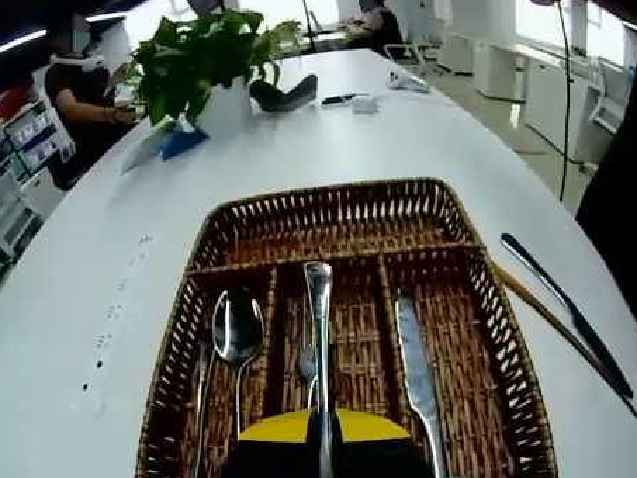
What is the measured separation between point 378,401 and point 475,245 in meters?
0.14

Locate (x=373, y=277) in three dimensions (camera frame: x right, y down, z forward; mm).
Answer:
(45, 31, 238)

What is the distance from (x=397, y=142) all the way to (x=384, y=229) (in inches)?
9.05

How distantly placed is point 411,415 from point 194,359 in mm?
177

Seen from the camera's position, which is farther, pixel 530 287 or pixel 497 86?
pixel 497 86

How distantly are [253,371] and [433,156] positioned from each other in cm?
38.6

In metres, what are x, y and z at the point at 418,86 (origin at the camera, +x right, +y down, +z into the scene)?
(0.262, -0.415, 0.686)

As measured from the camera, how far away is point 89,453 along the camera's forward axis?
158 mm

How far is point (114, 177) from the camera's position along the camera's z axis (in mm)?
658

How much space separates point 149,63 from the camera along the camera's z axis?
0.43 m

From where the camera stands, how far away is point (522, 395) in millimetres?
135

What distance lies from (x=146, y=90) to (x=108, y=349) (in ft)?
1.60

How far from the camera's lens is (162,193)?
1.594 feet

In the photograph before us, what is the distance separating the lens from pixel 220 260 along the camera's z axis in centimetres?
30.6

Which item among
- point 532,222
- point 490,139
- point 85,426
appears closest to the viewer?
point 85,426

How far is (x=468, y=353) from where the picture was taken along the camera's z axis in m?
0.19

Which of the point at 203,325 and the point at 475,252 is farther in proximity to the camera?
the point at 203,325

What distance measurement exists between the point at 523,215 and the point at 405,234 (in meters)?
0.16

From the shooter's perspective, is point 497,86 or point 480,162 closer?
point 480,162

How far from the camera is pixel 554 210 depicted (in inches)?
11.83

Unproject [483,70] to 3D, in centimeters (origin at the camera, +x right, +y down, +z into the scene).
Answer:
(187.3, -203.3, 265.8)

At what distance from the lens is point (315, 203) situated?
305 mm

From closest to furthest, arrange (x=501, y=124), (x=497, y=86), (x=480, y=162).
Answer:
(x=480, y=162) < (x=501, y=124) < (x=497, y=86)
